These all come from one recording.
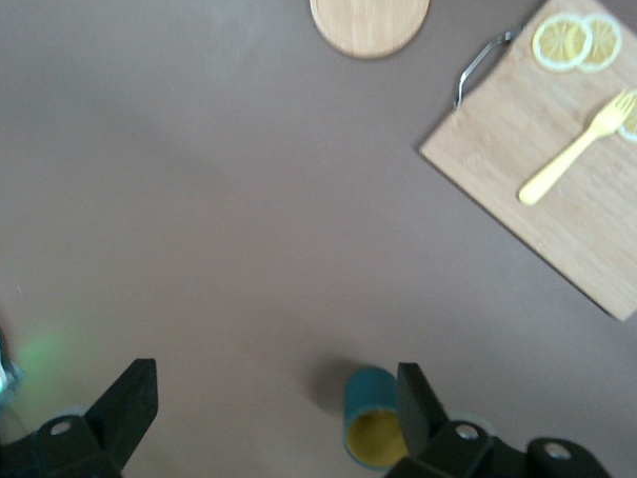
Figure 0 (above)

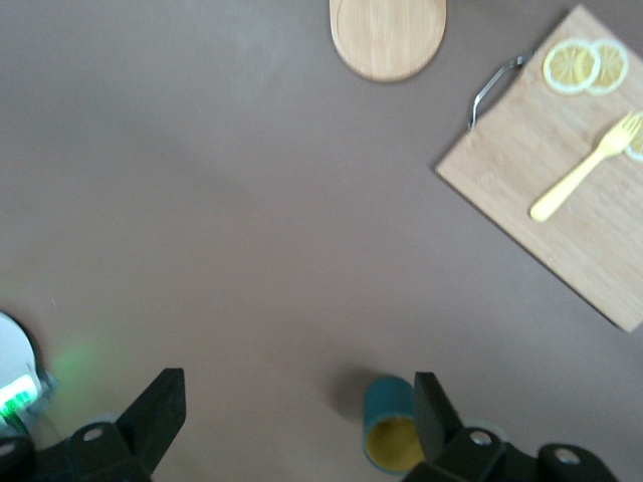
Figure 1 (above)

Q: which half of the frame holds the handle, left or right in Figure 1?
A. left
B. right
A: B.
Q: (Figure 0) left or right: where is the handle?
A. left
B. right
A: B.
